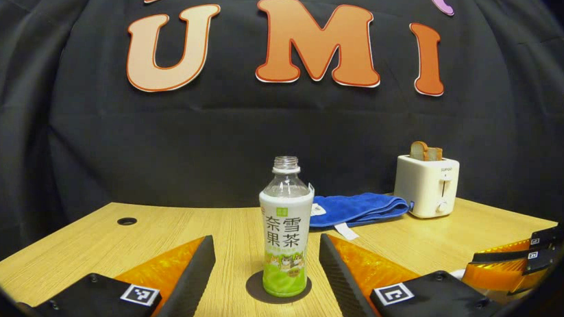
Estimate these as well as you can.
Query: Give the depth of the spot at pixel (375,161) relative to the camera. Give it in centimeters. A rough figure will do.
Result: approximately 64 cm
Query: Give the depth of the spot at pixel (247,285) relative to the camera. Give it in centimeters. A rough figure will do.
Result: approximately 28 cm
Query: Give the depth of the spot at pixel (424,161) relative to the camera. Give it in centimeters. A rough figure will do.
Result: approximately 48 cm
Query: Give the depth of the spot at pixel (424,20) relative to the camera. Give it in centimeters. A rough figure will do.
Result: approximately 53 cm
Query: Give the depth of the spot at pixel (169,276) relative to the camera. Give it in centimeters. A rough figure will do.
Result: approximately 9 cm
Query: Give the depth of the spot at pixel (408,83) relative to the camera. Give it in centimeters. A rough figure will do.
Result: approximately 61 cm
